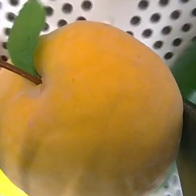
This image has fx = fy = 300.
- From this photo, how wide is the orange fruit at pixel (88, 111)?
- 7.0 centimetres.
